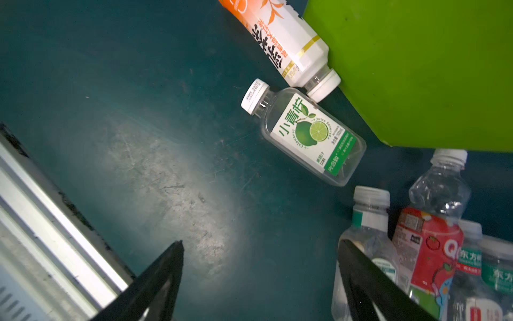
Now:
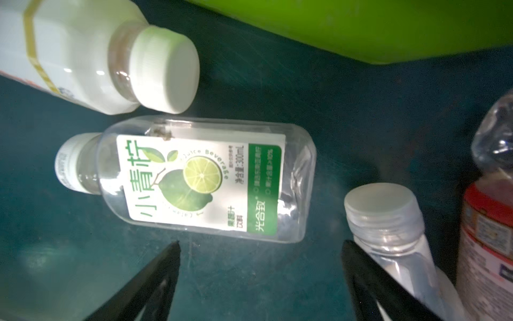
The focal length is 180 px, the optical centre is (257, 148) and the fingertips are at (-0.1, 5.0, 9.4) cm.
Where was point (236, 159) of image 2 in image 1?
[336, 133]
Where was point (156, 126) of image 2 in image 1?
[310, 100]
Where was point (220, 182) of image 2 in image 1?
[324, 139]
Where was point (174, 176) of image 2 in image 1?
[306, 124]
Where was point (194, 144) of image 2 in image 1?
[324, 116]
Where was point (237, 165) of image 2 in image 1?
[336, 135]
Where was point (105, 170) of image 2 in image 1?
[278, 102]
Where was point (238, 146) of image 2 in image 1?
[341, 128]
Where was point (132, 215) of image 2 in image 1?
[274, 130]
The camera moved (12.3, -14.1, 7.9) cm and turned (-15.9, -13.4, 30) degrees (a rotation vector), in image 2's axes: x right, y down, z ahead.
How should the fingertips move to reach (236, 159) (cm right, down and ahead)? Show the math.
Match in image 1: (336, 133)
Lens distortion: small
Without the rotation = (336, 133) rotated by (15.9, 13.4, -30) degrees = (365, 14)
Parallax in y = 14 - 159 = -145 px
Pixels from centre = 14 - 148 = -134 px
Depth = (focal length * move down - pixels from centre * move ahead) / parallax = (180 * (-14.1) - (-134) * 7.9) / (-145) = (-2538 - (-1058.6)) / (-145) = -1479.4 / (-145) = 10.2 cm
Right of the camera = (x - centre x) * depth / focal length = (236 - 257) * 10.2 / 180 = -1.2 cm
Down from the camera = (y - centre y) * depth / focal length = (159 - 148) * 10.2 / 180 = 0.6 cm
From the fingertips = (right, down, depth) - fingertips = (-1.2, 0.6, 10.2) - (-0.1, 5.0, 9.4) = (-1.1, -4.4, 0.8) cm
Would the fingertips close on that exact spot? no
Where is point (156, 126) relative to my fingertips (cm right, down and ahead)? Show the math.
Match in image 1: (310, 100)
Lens distortion: small
Without the rotation = (310, 100) rotated by (15.9, 13.4, -30) degrees = (315, -4)
Parallax in x = 315 - 156 = 159 px
Pixels from centre = 315 - 257 = 58 px
Depth = (focal length * move right - pixels from centre * move ahead) / parallax = (180 * 12.3 - 58 * 7.9) / 159 = (2214 - 458.2) / 159 = 1755.8 / 159 = 11.0 cm
Right of the camera = (x - centre x) * depth / focal length = (156 - 257) * 11.0 / 180 = -6.2 cm
Down from the camera = (y - centre y) * depth / focal length = (126 - 148) * 11.0 / 180 = -1.3 cm
From the fingertips = (right, down, depth) - fingertips = (-6.2, -1.3, 11.0) - (-0.1, 5.0, 9.4) = (-6.1, -6.3, 1.6) cm
Would the fingertips close on that exact spot? no
